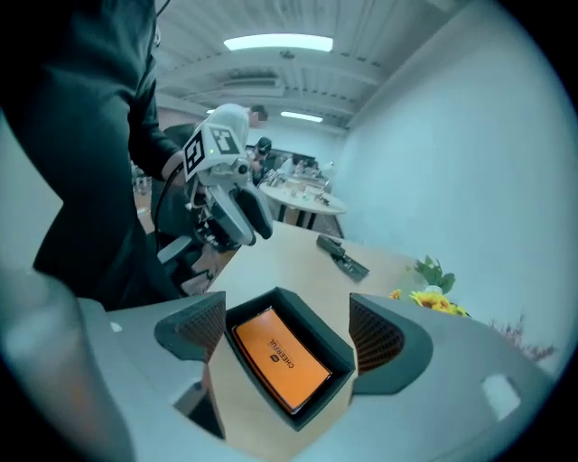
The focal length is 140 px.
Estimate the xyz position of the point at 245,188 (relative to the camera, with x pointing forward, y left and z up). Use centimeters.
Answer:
(22.7, 7.5, 6.9)

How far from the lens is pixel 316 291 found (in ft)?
1.236

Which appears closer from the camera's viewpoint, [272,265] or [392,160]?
[272,265]

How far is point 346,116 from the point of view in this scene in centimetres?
325.6

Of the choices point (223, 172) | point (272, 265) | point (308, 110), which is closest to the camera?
point (223, 172)

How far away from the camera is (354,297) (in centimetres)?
7.6

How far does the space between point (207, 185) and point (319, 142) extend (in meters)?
4.776

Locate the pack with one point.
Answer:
[278, 355]

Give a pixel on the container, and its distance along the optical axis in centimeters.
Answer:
(316, 324), 21.9 centimeters

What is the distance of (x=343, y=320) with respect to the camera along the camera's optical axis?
0.988 ft

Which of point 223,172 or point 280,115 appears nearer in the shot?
point 223,172

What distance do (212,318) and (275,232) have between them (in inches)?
22.23

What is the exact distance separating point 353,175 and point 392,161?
1.217m

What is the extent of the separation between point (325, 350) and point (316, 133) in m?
4.939

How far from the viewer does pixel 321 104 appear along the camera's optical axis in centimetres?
265.5

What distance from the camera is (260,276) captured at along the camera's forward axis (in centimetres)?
39.0

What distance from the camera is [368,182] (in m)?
1.687

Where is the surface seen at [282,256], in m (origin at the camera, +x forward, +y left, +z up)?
(0.488, 0.021, -0.107)

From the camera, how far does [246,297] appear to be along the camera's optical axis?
1.045 feet
